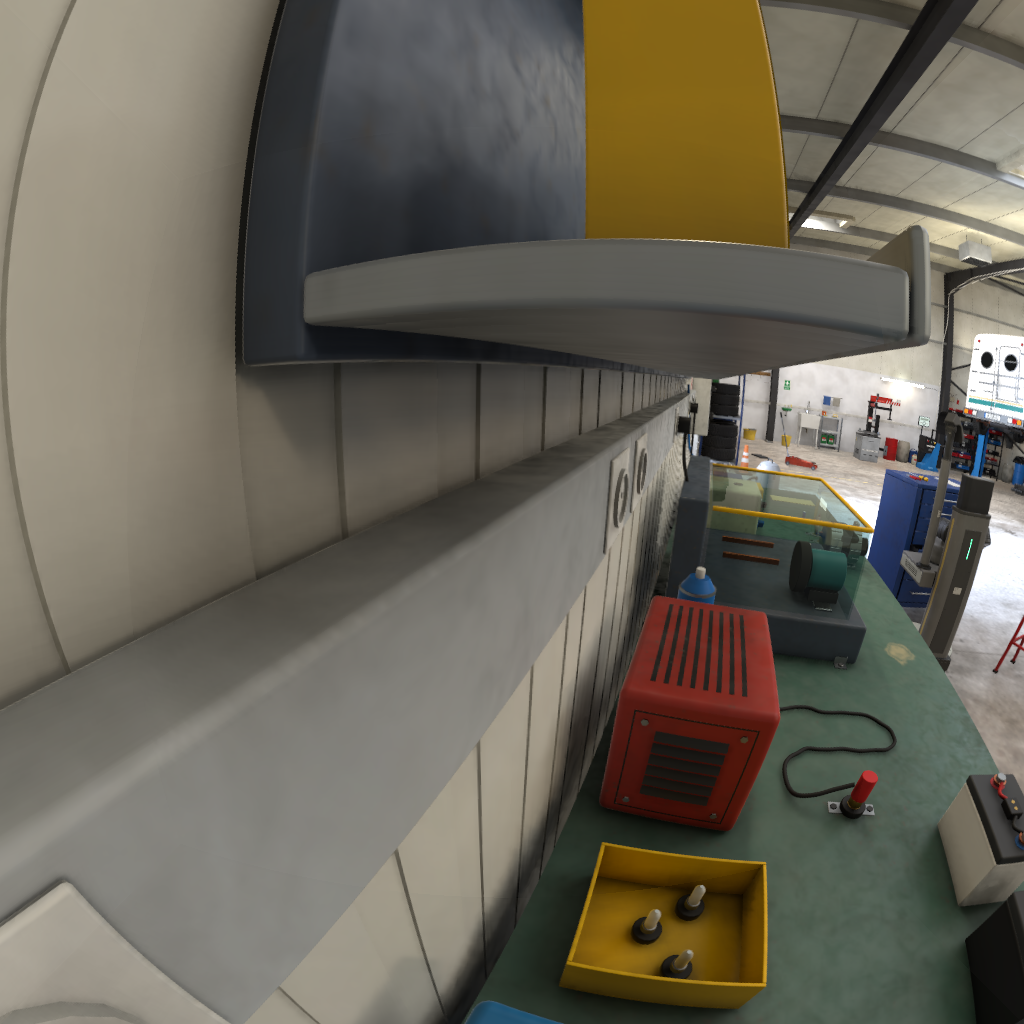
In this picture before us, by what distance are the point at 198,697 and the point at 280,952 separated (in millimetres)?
76

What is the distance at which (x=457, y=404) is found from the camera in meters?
0.220

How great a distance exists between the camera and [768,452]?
9.690 metres

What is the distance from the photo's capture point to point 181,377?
0.302ft

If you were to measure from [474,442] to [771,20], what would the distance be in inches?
197.02

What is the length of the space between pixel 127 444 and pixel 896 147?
7254 mm

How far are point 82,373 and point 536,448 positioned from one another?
0.279m

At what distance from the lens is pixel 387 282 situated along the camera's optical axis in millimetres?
84

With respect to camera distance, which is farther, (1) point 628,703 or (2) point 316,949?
(1) point 628,703

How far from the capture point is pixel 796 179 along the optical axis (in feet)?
19.749

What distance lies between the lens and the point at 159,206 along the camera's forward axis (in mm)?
74

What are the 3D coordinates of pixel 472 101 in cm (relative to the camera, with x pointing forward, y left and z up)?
(13.5, 1.4, 15.0)

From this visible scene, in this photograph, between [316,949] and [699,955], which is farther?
[699,955]

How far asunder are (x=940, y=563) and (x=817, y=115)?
5552mm

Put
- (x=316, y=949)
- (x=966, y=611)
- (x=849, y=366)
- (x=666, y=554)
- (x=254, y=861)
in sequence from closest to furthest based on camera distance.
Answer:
(x=254, y=861) → (x=316, y=949) → (x=666, y=554) → (x=966, y=611) → (x=849, y=366)

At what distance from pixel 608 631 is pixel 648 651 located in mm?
210

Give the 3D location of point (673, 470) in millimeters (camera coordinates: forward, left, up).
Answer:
(1796, -614, 158)

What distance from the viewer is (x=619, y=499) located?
1.195ft

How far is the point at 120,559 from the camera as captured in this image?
83 mm

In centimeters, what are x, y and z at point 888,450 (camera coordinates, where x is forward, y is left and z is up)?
(1029.0, -998.4, 163.1)

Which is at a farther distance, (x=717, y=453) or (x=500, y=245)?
(x=717, y=453)

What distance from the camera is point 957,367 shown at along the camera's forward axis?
901.1 cm

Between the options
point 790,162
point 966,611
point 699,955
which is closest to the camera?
point 699,955
